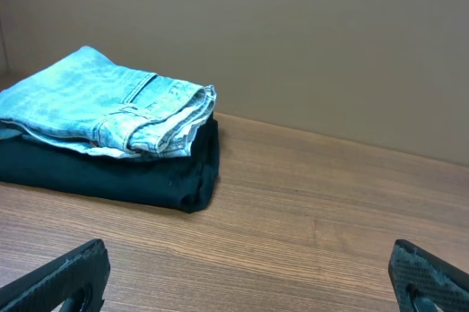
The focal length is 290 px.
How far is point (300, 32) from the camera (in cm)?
52.1
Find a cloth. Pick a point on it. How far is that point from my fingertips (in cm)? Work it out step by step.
Where the fingertips would meet: pixel (248, 254), depth ≈ 9.5 cm
Cloth: pixel (94, 107), depth ≈ 36.5 cm
Ahead = object depth − fingertip depth = 36.5 − 9.5 = 27.0 cm
Right of the fingertips ≈ -19.7 cm
Down from the fingertips ≈ -8.9 cm
Distance = √(ahead² + right² + down²) = √(27.0² + (-19.7)² + (-8.9)²) = 34.6 cm
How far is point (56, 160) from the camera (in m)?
0.342
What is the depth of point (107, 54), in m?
0.570
